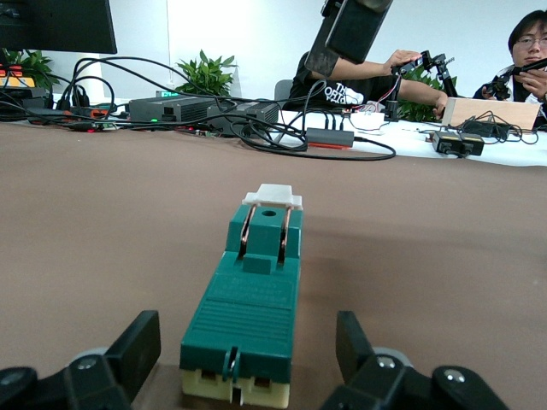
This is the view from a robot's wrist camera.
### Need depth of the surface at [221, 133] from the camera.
65.8 cm.

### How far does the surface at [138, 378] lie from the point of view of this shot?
12.8 cm.

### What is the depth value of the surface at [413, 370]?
11.1 cm.

